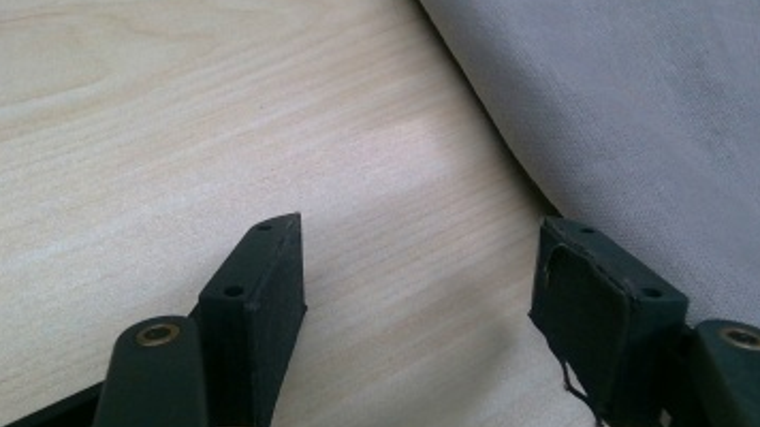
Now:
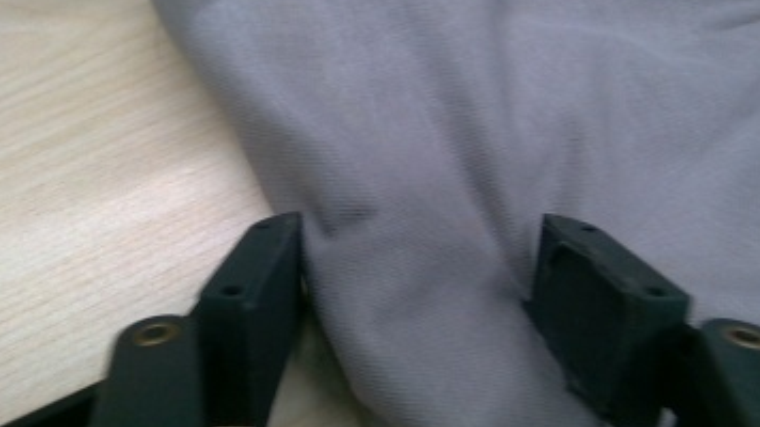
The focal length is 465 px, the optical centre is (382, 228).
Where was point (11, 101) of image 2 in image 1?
[264, 72]
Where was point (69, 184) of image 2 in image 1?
[334, 152]
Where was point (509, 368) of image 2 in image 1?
hidden
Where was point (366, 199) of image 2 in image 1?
[622, 180]
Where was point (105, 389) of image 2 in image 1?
on the gripper
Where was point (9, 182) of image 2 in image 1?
[279, 147]
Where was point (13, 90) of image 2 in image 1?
[264, 63]
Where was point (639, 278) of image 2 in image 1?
on the gripper
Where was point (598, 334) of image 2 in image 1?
on the gripper
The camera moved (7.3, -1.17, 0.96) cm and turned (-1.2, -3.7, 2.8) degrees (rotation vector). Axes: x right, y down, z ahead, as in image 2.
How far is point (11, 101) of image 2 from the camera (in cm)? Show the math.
In image 1: (264, 72)
Lens distortion: small
With the camera's turn undone = (264, 72) rotated by (1.2, 3.7, -2.8) degrees = (287, 69)
Disparity in x = 287 - 11 = 276 px
Pixels from centre = 287 - 382 = -95 px
Depth = (focal length × move right - pixels from centre × move ahead) / disparity = (465 × 7.3 - (-95) × 0.96) / 276 = (3394.5 - (-91.2)) / 276 = 3485.7 / 276 = 12.6 cm
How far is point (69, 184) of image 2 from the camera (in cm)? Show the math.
In image 1: (334, 152)
Lens distortion: small
With the camera's turn undone = (334, 152) rotated by (1.2, 3.7, -2.8) degrees = (360, 144)
Disparity in x = 360 - 69 = 291 px
Pixels from centre = 360 - 382 = -22 px
Depth = (focal length × move right - pixels from centre × move ahead) / disparity = (465 × 7.3 - (-22) × 0.96) / 291 = (3394.5 - (-21.12)) / 291 = 3415.62 / 291 = 11.7 cm
